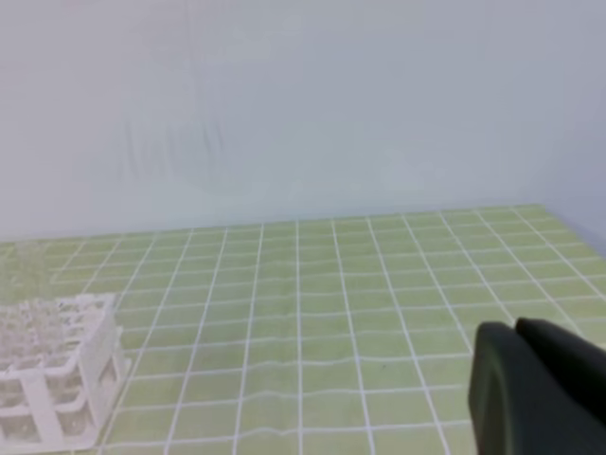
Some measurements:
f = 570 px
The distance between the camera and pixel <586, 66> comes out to 71.9 centimeters.
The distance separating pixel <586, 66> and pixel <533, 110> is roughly 7.9 centimeters.
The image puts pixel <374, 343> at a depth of 49.7 centimeters.
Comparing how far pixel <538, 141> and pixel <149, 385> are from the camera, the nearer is pixel <149, 385>.
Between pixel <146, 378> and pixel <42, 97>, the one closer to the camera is pixel <146, 378>.
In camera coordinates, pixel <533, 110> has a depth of 73.8 centimeters.
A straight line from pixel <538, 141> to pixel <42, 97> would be 63.0 centimeters long.
